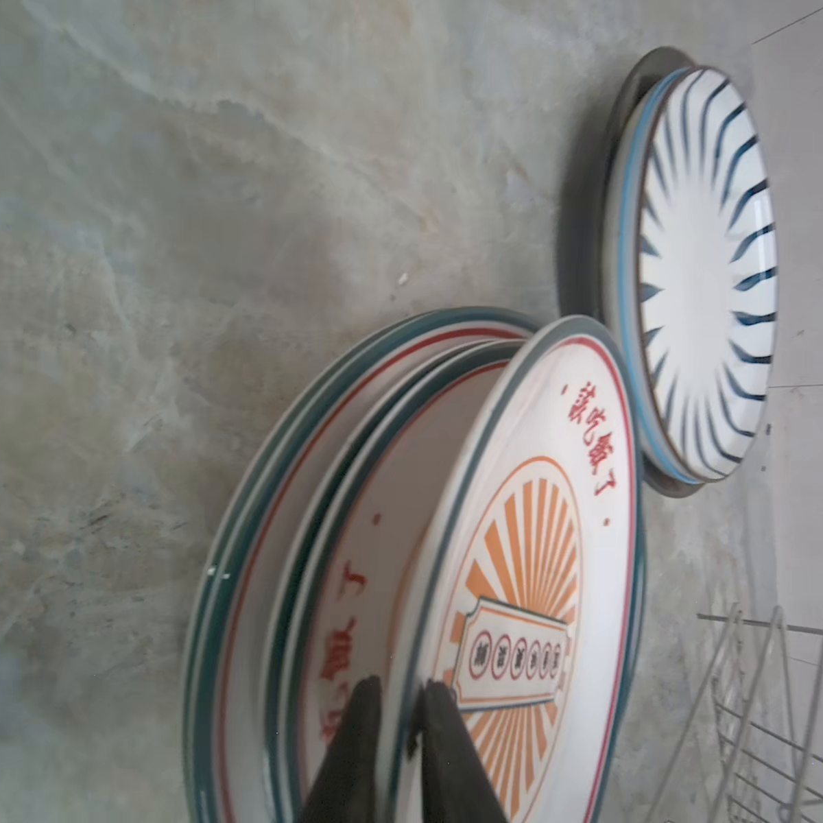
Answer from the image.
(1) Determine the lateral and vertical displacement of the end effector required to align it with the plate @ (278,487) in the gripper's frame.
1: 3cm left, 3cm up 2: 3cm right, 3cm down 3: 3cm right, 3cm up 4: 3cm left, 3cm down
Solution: 1: 3cm left, 3cm up
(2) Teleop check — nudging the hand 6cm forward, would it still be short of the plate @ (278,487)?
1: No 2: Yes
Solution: 1: No
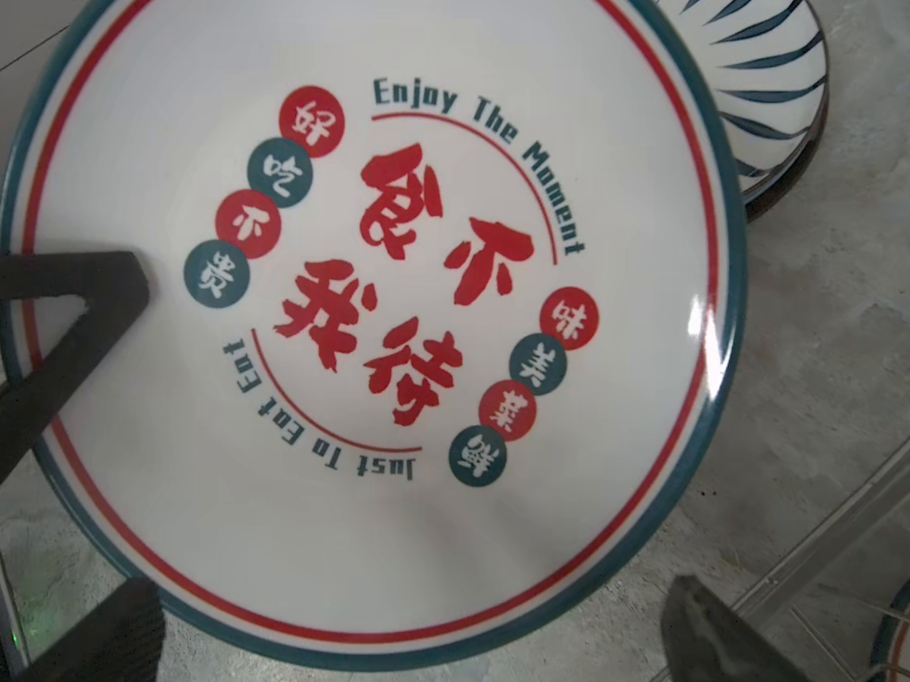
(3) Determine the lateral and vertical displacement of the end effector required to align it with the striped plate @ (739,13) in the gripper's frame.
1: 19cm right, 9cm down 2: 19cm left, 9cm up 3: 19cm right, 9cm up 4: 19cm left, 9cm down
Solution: 3: 19cm right, 9cm up
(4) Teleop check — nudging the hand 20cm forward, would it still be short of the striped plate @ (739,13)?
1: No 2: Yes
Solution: 2: Yes
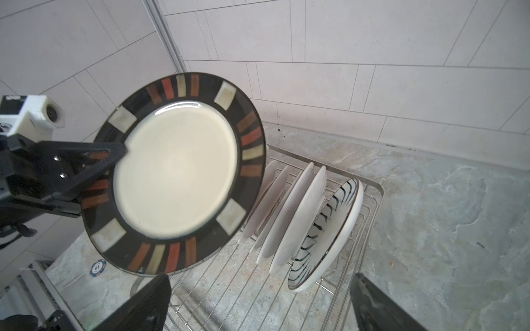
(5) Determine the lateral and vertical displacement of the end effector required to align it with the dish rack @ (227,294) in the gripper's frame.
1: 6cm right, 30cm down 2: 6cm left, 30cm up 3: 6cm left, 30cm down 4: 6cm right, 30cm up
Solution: 3: 6cm left, 30cm down
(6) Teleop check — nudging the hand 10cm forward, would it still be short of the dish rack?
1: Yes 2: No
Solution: 1: Yes
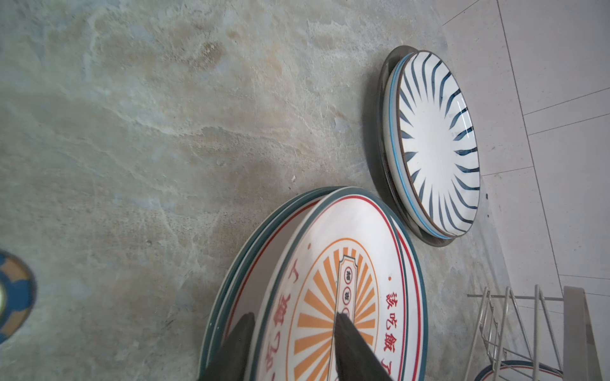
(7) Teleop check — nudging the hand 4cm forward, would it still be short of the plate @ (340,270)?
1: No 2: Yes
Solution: 2: Yes
